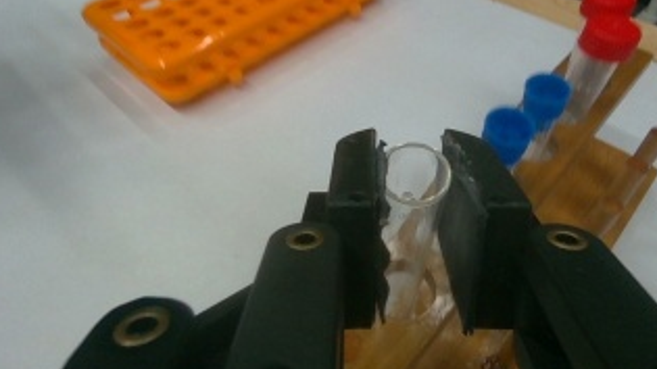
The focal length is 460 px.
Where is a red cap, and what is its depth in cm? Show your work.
Position in the image: (610, 40)
Edges: (606, 59), (611, 17)
Span in pixels = sqrt((611 - 606)^2 + (59 - 17)^2) = 42 px
Actual span: about 1.7 cm
Depth = focal length * actual span / span in pixels = 460 * 1.7 / 42 = 18.6 cm
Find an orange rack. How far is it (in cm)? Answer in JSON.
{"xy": [195, 26], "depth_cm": 33.8}
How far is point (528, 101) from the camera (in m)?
0.167
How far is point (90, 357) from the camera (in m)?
0.051
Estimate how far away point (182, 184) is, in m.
0.294
